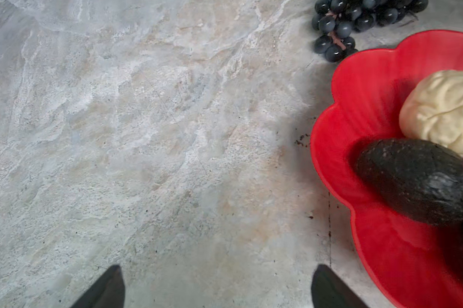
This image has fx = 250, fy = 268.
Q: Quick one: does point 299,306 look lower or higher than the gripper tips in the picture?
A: Point 299,306 is lower in the picture.
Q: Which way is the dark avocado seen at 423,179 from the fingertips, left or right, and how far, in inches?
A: Close to 5.9 in to the right.
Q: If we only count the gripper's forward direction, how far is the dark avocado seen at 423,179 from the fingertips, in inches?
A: Roughly 3.4 in ahead of the tips.
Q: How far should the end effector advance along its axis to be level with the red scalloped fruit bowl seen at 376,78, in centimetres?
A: Still 18.3 cm.
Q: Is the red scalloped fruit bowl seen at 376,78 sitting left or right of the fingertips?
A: Right, I think.
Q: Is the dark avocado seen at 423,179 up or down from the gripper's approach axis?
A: It's down in the gripper's frame.
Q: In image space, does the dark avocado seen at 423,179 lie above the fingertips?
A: Yes.
